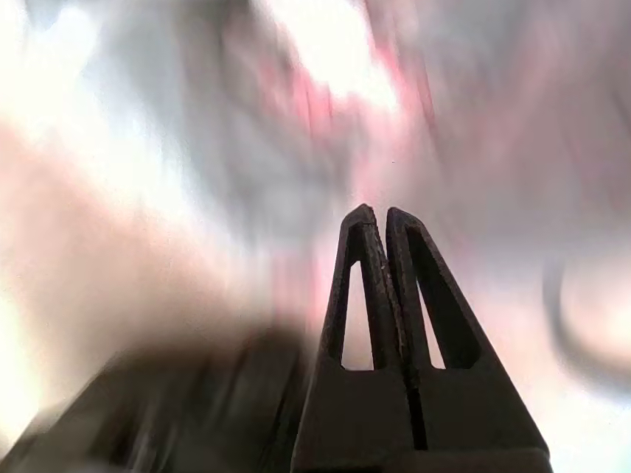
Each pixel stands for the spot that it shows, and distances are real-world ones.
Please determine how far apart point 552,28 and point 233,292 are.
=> 43 cm.
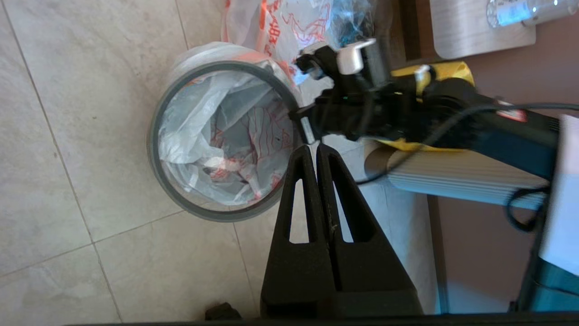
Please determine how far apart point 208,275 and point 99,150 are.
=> 39 cm.
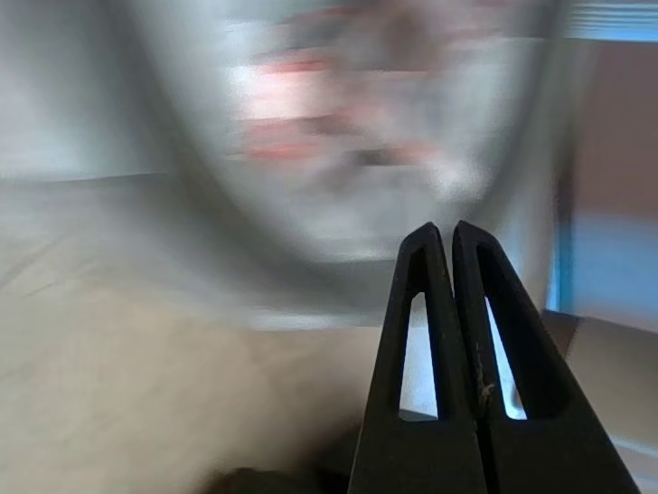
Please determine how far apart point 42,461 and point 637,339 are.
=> 126 cm.
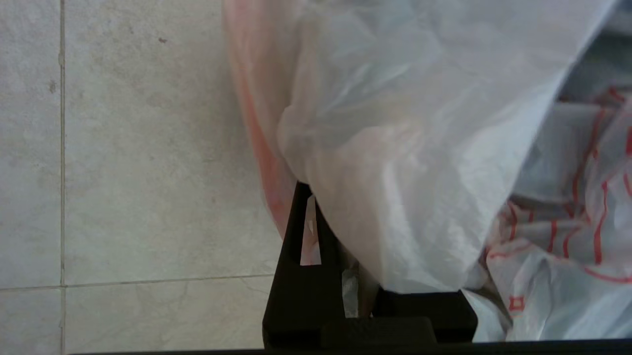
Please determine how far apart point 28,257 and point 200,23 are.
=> 28 cm.
